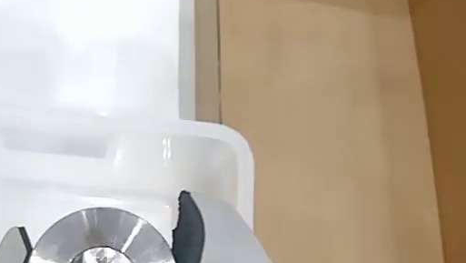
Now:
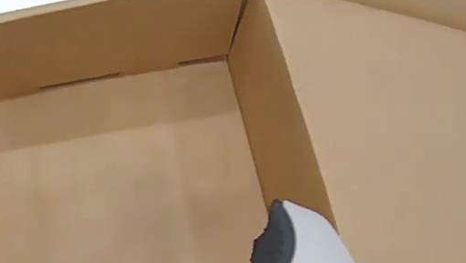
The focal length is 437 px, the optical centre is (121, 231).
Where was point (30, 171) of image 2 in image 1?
[267, 15]
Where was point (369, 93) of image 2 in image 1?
out of view
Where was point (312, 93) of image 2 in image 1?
out of view
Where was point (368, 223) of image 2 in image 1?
out of view
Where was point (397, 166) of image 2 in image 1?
out of view
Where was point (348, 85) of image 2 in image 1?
out of view
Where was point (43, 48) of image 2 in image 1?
out of view
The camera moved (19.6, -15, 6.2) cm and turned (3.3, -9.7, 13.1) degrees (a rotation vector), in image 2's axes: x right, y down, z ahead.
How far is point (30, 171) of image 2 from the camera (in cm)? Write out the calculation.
Same point in image 1: (267, 15)
Lens distortion: small
Without the rotation = (267, 15) rotated by (-3.3, 9.7, -13.1) degrees = (295, -4)
Disparity in x = 295 - 30 = 265 px
Pixels from centre = 295 - 121 = 174 px
Depth = (focal length * move right - pixels from centre * move ahead) / disparity = (437 * 19.6 - 174 * 6.2) / 265 = (8565.2 - 1078.8) / 265 = 7486.4 / 265 = 28.3 cm
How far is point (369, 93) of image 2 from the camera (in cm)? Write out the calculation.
Same point in image 1: out of view, so can't triangulate
Depth: about 22.5 cm
